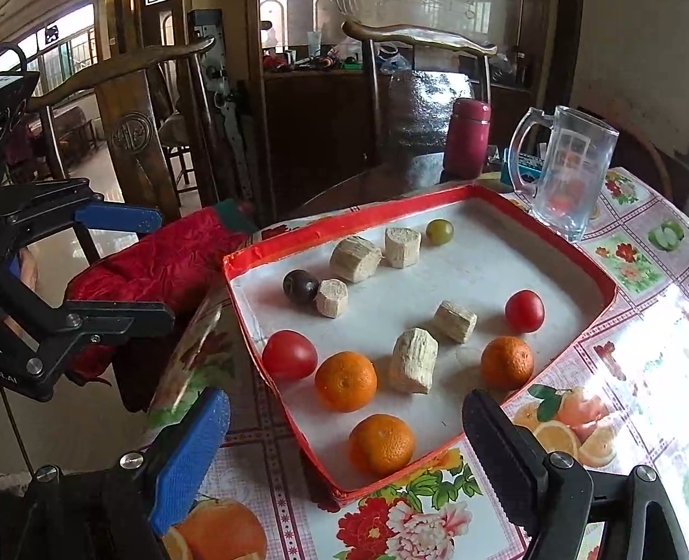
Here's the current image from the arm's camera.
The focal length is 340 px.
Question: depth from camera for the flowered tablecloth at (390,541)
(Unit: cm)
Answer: 13.3 cm

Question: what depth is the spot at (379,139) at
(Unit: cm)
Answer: 72.2 cm

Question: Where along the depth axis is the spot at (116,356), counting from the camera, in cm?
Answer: 50.1 cm

